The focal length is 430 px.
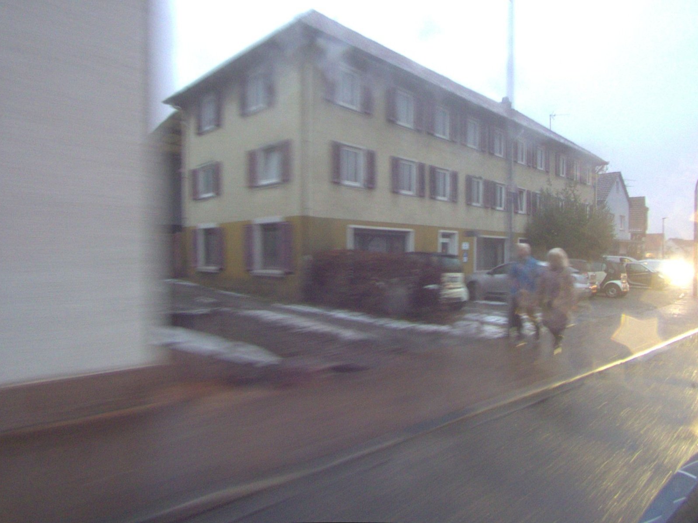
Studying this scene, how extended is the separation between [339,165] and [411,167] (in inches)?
155

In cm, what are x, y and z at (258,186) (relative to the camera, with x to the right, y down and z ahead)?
(-292, -233, 1388)

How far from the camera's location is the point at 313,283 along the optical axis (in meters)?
12.0

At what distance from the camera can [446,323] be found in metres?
9.08

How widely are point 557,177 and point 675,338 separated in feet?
58.3

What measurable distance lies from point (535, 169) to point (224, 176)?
16.0m

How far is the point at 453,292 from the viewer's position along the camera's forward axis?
1122 cm

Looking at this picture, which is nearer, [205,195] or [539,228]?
[205,195]

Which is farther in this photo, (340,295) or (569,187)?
(569,187)

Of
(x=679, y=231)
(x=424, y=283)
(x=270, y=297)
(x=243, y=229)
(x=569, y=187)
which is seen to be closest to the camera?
(x=424, y=283)

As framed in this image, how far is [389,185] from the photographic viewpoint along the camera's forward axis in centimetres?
1495

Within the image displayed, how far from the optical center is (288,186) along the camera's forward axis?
12745mm

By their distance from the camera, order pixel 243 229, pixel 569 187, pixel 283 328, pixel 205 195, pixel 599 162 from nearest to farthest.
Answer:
pixel 283 328, pixel 243 229, pixel 205 195, pixel 569 187, pixel 599 162

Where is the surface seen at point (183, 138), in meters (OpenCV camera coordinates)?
(-1.65, -1.18, 4.28)

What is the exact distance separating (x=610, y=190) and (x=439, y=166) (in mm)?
26309

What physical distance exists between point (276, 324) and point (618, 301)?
13.1m

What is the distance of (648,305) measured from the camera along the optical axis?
49.0 ft

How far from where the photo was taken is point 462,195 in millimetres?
18049

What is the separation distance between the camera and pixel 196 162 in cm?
1703

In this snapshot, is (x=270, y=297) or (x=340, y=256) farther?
(x=270, y=297)

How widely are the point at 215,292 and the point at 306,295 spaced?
11.2ft

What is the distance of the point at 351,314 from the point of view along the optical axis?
33.3 feet

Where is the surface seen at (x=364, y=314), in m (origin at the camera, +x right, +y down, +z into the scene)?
(0.35, 1.20, 10.07)
